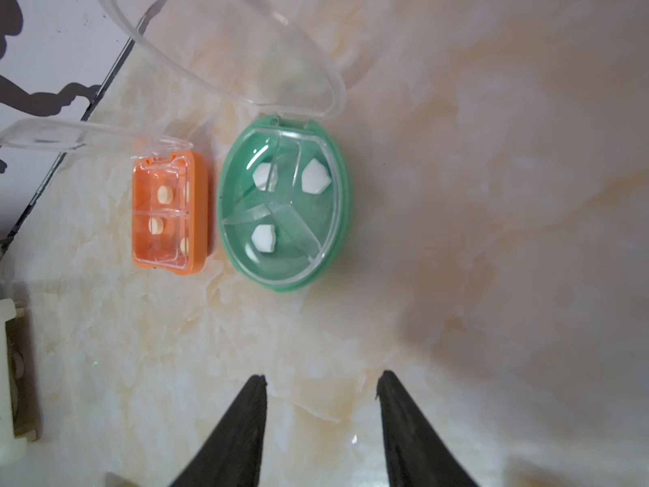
Please compare pixel <260, 279> and pixel <113, 104> and say which is nearer to the camera.
=> pixel <260, 279>
camera to pixel <441, 18> distance pls
=> 10.5 centimetres
Looking at this photo, what's the depth of pixel <476, 67>?
=> 10.0 centimetres
So how far away from us is pixel <204, 102> in this picture?
=> 17.4 centimetres
closer one? pixel <269, 40> / pixel <39, 190>
=> pixel <269, 40>
need distance pixel <39, 190> to pixel <269, 40>
=> 41.3 centimetres
